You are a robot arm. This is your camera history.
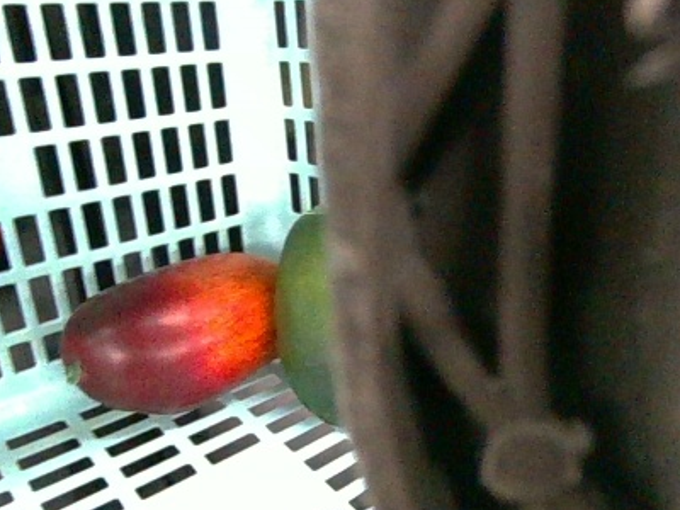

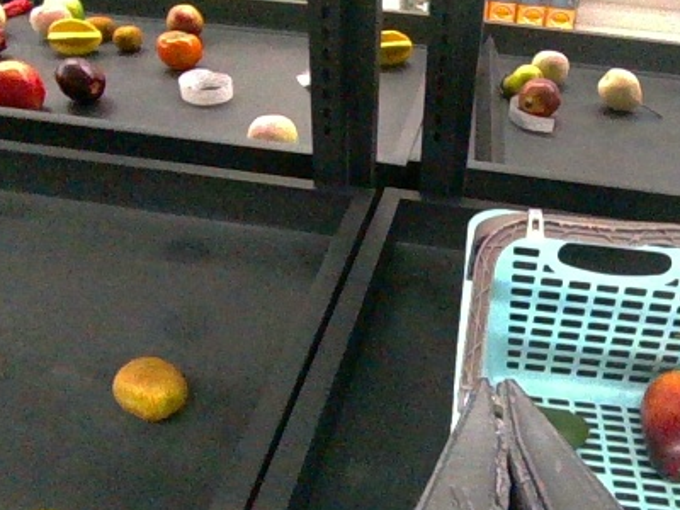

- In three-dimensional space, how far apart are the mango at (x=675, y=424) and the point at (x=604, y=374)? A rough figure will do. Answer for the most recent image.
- 11 cm.
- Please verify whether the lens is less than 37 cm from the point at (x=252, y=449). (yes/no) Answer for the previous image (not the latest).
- Yes.
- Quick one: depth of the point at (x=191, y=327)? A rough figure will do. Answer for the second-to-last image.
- 27 cm.
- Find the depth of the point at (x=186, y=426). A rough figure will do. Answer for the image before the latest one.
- 29 cm.
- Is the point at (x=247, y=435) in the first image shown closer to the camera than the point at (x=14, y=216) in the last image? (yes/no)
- Yes.
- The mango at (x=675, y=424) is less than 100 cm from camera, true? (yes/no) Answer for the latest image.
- Yes.
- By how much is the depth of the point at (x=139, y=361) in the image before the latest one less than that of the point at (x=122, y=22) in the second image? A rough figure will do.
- 146 cm.
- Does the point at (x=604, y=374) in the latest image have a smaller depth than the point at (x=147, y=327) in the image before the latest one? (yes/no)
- No.
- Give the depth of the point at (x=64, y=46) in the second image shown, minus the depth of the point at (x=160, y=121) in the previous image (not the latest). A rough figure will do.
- 121 cm.
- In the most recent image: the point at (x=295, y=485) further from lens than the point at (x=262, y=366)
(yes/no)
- No.
